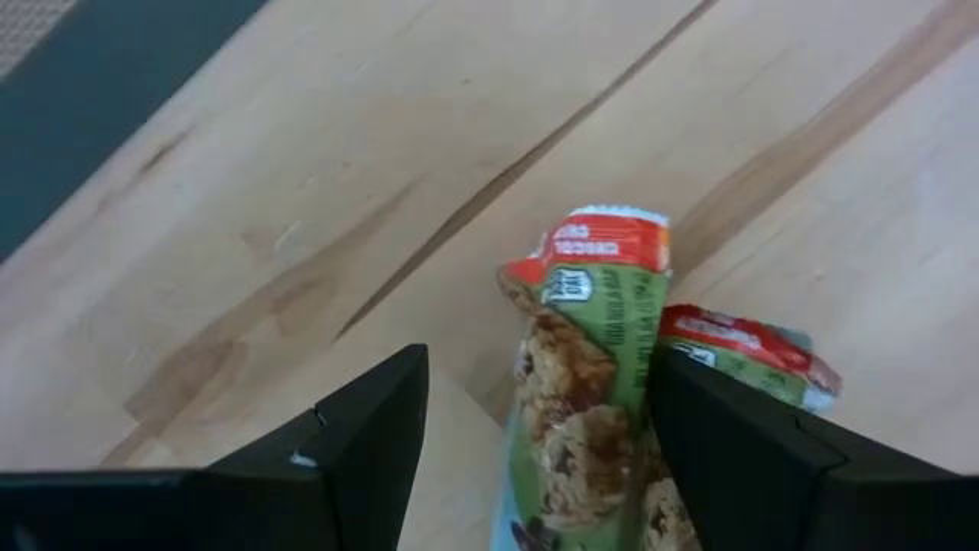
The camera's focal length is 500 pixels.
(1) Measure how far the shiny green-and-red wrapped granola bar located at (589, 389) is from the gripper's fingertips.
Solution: approximately 1.8 cm
